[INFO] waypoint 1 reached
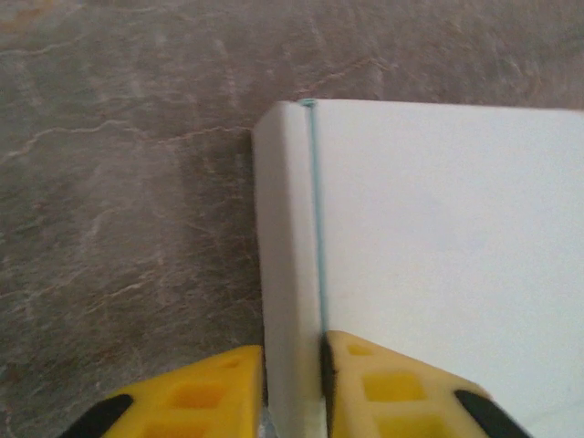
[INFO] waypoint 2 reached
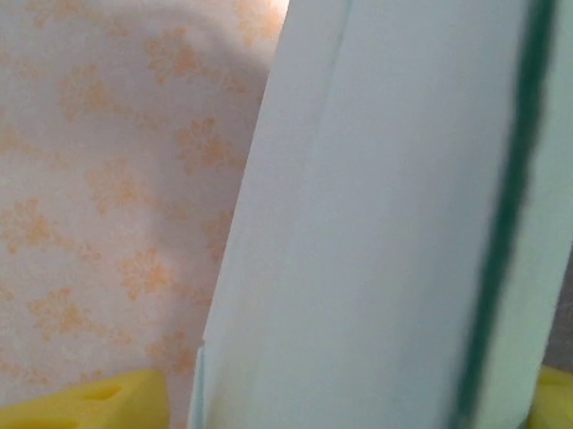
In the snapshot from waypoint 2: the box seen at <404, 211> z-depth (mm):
62
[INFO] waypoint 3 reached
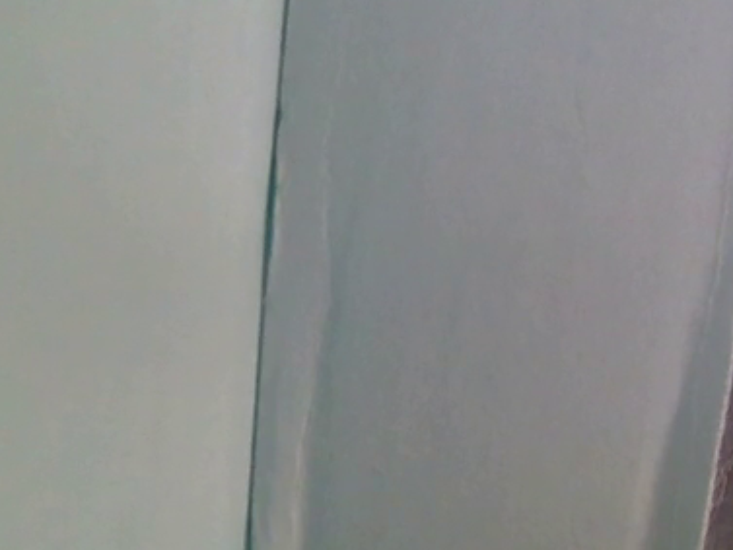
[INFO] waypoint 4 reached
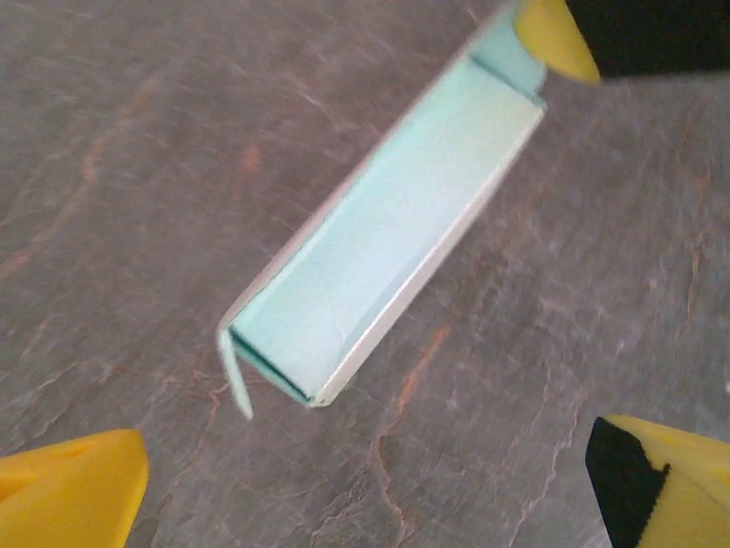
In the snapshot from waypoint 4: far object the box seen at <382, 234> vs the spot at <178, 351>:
spot at <178, 351>
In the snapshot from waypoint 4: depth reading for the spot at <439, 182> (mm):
168
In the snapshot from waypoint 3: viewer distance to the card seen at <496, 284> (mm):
58
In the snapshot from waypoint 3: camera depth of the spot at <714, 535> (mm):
166
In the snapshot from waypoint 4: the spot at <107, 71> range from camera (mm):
332
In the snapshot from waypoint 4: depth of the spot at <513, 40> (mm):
163
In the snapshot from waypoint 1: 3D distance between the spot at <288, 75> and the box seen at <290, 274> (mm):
81
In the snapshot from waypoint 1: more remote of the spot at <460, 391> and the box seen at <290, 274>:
box seen at <290, 274>
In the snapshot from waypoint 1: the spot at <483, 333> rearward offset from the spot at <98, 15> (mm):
25
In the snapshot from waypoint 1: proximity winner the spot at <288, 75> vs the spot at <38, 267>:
spot at <38, 267>
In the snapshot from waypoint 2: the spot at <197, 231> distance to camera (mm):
508
